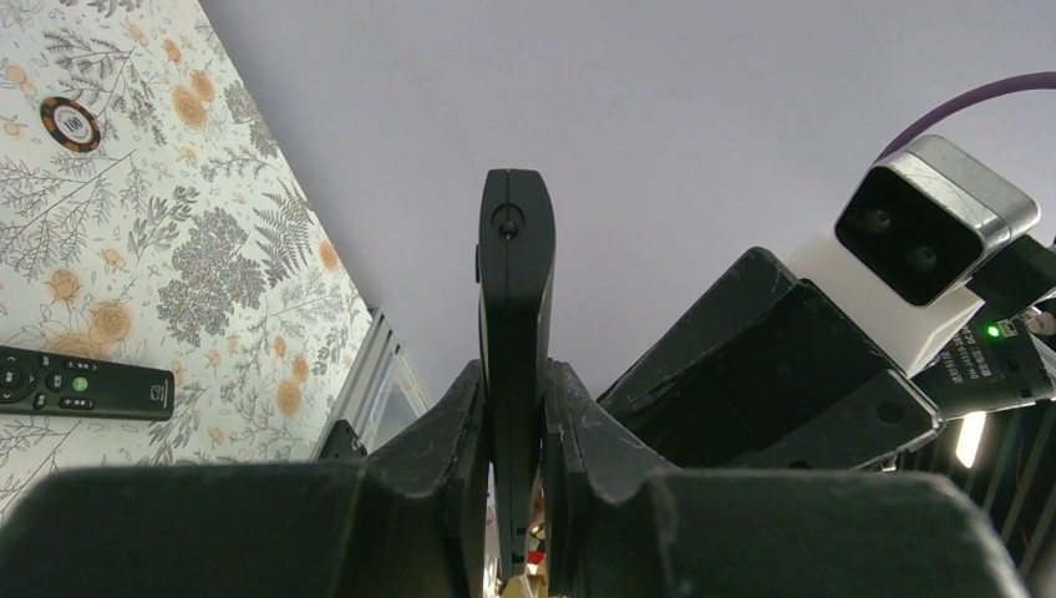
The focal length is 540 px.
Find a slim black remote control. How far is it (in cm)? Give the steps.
Pixel: (52, 385)
Opposite edges: (85, 417), (87, 360)
Size in the image = sqrt((87 - 85)**2 + (417 - 360)**2) = 57 px
Real size ~ 3.7 cm
Distance from the camera = focal length * real size / size in the image = 540 * 3.7 / 57 = 35.1 cm
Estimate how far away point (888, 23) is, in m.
0.57
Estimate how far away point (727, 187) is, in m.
0.69
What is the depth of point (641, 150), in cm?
66.8
